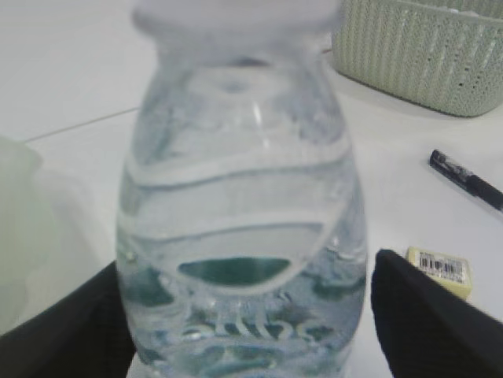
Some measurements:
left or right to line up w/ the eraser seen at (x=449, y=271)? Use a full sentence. To center on the eraser seen at (x=449, y=271), the arm must translate right.
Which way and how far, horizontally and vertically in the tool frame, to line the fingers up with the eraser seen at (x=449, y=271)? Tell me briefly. Move 108 millimeters right and 55 millimeters down.
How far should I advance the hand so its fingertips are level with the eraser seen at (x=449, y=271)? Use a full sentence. Depth-wise, along the approach, the eraser seen at (x=449, y=271) lies in front of the fingers by 85 millimeters.
